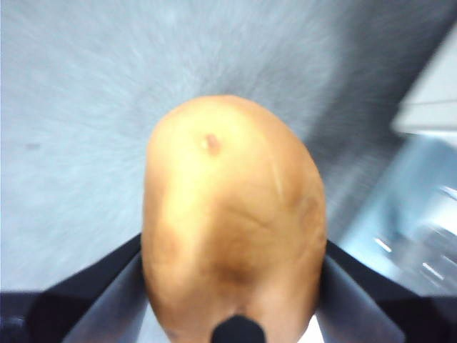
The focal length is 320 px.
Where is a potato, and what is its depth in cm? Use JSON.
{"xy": [233, 239], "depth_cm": 7.9}
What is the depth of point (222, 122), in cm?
8.6
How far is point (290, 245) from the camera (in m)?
0.084
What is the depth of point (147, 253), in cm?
8.9
